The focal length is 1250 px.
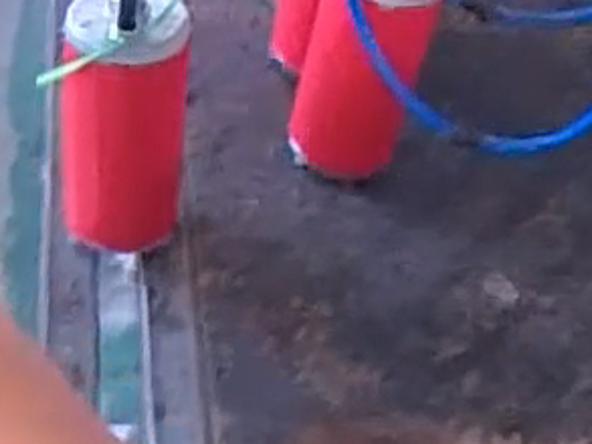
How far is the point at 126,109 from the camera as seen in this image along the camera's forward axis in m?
0.732

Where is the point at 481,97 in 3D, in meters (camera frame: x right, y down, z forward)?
(0.138, -0.095, 0.971)

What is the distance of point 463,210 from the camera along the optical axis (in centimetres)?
90.4

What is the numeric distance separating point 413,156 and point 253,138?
0.116 meters

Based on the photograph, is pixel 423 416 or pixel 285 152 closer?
pixel 423 416

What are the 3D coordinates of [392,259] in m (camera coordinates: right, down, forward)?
(0.063, 0.024, 0.864)

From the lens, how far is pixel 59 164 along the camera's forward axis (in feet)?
2.495

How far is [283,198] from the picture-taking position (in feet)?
2.897

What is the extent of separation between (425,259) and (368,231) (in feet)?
0.138

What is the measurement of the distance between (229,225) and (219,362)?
0.116 metres

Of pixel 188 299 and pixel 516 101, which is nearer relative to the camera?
pixel 188 299

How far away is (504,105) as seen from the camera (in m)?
0.971

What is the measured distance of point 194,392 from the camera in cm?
75.5

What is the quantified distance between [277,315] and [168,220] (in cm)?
9.2

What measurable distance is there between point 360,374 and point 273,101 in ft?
0.846

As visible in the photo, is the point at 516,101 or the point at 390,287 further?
the point at 516,101

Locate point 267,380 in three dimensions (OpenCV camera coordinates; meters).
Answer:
(-0.018, 0.096, 0.778)

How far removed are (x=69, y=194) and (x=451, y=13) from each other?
15.92 inches

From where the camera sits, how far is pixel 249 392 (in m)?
0.769

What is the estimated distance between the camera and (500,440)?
0.777 meters

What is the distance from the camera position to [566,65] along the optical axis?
0.965m
